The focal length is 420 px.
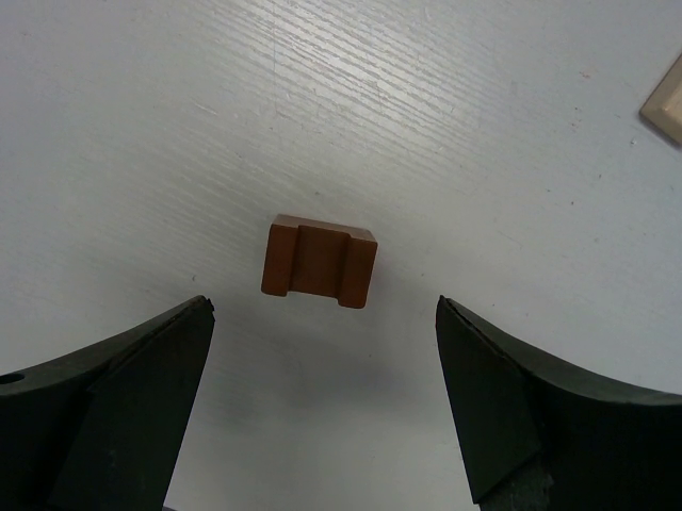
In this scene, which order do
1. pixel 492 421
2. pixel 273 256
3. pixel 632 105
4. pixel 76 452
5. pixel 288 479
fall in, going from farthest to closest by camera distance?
1. pixel 288 479
2. pixel 632 105
3. pixel 273 256
4. pixel 492 421
5. pixel 76 452

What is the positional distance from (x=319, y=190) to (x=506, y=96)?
0.095 metres

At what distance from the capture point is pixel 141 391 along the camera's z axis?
0.318ft

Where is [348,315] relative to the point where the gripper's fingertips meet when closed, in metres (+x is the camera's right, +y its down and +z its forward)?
(0.010, 0.010, 0.060)

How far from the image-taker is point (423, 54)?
18.0cm

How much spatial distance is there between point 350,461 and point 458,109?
0.629 ft

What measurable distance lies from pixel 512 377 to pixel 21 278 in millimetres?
218

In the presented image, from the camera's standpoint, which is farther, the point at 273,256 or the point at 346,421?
the point at 346,421

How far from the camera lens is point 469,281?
20.8cm

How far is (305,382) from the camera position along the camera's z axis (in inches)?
8.57

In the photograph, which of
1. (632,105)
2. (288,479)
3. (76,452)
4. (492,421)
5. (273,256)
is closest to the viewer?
(76,452)

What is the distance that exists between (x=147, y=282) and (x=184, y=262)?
0.021 meters

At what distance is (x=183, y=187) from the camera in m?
0.189

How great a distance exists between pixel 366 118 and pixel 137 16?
0.104 metres

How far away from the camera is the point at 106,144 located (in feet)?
0.600

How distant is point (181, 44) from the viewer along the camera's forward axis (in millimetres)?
175

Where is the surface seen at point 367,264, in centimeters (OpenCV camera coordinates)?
(1.1, 0.1, 17.3)

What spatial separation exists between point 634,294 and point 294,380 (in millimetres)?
182

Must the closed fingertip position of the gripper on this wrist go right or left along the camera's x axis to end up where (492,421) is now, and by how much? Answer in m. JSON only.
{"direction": "right", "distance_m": 0.041}

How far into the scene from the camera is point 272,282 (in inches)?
6.80

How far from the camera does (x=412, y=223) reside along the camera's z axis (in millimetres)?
199

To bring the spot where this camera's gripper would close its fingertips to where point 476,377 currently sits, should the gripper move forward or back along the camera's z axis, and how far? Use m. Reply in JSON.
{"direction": "back", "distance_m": 0.043}

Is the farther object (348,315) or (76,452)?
(348,315)

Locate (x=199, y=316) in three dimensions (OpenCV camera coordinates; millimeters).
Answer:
(-46, 18, 136)

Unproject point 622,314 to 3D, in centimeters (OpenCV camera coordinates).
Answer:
(14.8, 2.8, 21.7)

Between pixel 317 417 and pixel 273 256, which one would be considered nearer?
pixel 273 256

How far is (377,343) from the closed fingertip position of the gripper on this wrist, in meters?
0.074
